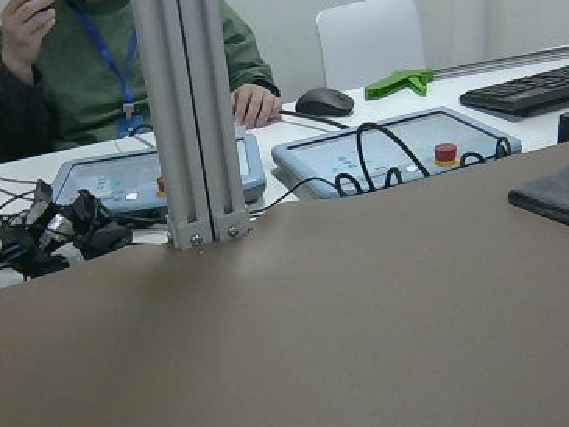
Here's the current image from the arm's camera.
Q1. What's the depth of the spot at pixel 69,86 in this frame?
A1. 1457 millimeters

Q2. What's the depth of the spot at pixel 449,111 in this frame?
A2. 1106 millimeters

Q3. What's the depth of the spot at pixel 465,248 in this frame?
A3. 569 millimeters

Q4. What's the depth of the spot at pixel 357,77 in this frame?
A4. 2097 millimeters

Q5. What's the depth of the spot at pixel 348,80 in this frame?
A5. 2087 millimeters

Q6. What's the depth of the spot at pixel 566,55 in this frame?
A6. 1463 millimeters

